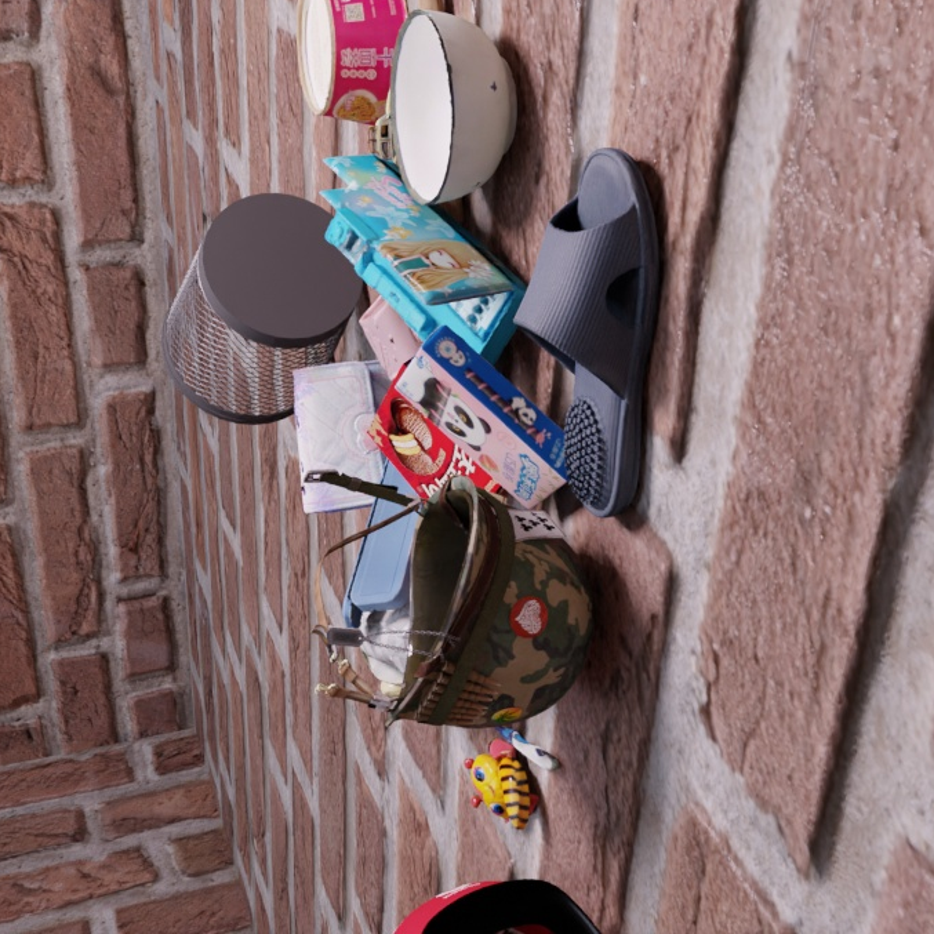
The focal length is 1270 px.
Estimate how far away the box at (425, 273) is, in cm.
106.1
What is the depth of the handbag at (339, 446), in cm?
136.5
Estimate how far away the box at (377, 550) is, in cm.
124.5
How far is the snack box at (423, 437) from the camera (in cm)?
114.2
